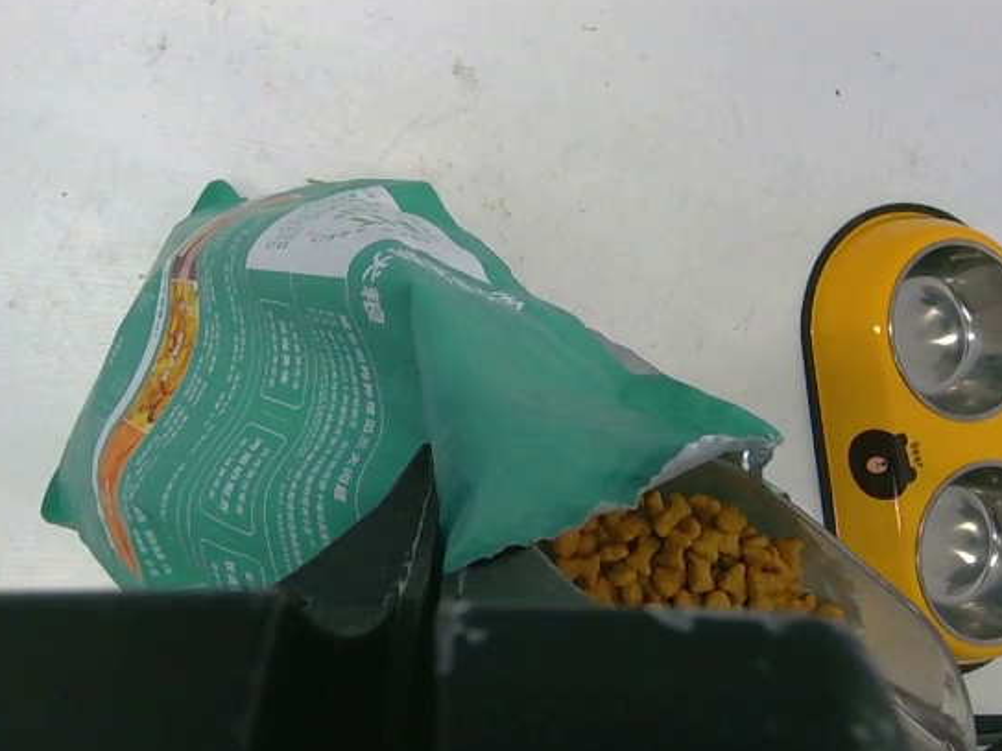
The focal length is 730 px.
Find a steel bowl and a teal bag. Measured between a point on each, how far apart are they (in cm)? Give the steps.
Steel bowl: pixel (964, 320), depth: about 58.0 cm
Teal bag: pixel (320, 329), depth: about 17.5 cm
Offset in the image plane: about 43.3 cm
Depth offset = 58.0 - 17.5 = 40.5 cm
Distance = sqrt(offset in the image plane^2 + depth offset^2) = sqrt(43.3^2 + 40.5^2) = 59.3 cm
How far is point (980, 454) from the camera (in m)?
0.542
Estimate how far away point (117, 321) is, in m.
0.437
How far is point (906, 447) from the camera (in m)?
0.525
